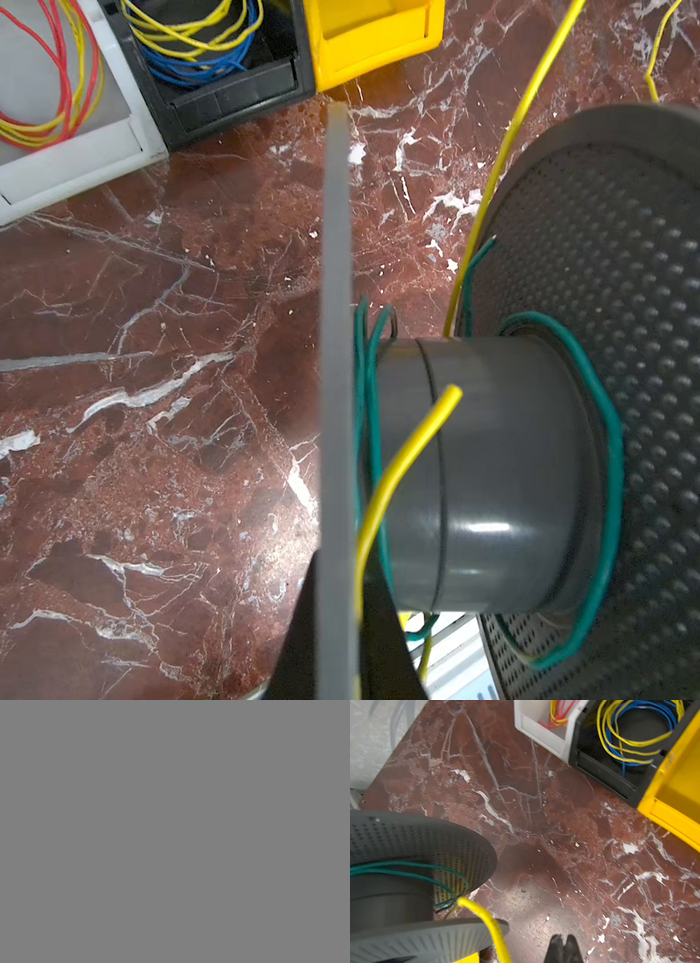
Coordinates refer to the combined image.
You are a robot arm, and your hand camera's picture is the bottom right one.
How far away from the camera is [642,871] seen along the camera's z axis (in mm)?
282

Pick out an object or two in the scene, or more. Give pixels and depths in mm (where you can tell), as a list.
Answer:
- yellow bin (687, 829): 229 mm
- pale-yellow wire (498, 936)
- black bin (604, 775): 286 mm

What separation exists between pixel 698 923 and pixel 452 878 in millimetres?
292

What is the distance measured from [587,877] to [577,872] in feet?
0.06

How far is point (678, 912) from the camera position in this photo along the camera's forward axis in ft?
0.84

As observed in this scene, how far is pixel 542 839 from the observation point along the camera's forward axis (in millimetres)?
359

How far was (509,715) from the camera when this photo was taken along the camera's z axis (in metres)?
0.42

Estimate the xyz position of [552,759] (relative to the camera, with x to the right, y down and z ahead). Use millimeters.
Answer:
(50, -116, 368)

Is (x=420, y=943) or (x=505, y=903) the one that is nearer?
(x=420, y=943)

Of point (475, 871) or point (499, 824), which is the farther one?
point (499, 824)

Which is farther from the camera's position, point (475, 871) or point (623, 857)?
point (623, 857)

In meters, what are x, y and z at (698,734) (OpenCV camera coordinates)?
(0.214, -0.112, 0.231)

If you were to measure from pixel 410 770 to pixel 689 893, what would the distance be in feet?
1.89

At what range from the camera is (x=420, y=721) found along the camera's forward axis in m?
0.54

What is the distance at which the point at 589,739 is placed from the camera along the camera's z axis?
0.30 meters

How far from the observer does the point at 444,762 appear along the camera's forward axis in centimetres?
48.7

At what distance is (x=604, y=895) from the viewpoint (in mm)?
303

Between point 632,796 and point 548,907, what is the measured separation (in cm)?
20.0
